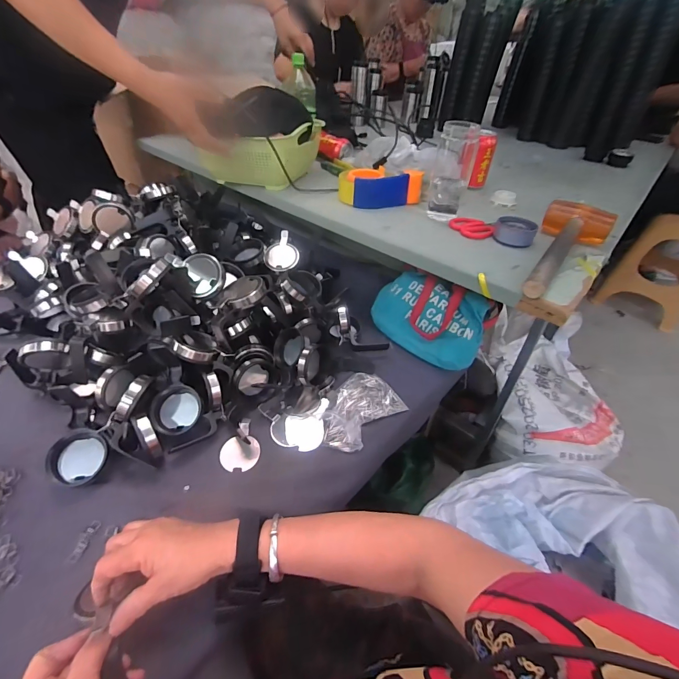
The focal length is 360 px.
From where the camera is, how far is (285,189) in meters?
0.743

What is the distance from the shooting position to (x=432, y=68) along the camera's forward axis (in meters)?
1.259

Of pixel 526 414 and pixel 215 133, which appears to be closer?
pixel 215 133

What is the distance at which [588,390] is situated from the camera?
971 millimetres

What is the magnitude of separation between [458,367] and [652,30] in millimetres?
1141

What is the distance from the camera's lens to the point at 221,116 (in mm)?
626

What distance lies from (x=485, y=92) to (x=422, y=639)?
150.5 cm

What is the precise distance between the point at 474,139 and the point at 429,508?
610mm

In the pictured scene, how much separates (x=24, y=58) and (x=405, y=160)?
85.3cm

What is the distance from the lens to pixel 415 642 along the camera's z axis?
0.458 m

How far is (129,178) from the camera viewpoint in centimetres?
124.5

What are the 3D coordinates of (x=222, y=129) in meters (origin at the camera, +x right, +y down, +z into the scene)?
(-0.208, -0.375, 0.642)

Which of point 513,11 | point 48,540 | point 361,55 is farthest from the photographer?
point 361,55

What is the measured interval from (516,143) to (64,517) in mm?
1447

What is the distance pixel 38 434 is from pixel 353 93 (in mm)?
1309

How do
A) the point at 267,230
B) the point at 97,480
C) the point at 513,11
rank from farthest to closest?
the point at 513,11 > the point at 267,230 > the point at 97,480

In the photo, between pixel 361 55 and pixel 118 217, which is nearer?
pixel 118 217

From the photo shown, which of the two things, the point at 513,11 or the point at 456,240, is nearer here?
the point at 456,240

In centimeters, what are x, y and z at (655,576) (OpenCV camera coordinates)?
(41.3, 31.0, 47.0)

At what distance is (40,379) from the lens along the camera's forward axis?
1.842 ft

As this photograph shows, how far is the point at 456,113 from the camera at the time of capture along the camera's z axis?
1.193 meters

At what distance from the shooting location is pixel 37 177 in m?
0.906

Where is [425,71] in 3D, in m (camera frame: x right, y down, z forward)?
(0.307, -0.960, 1.287)
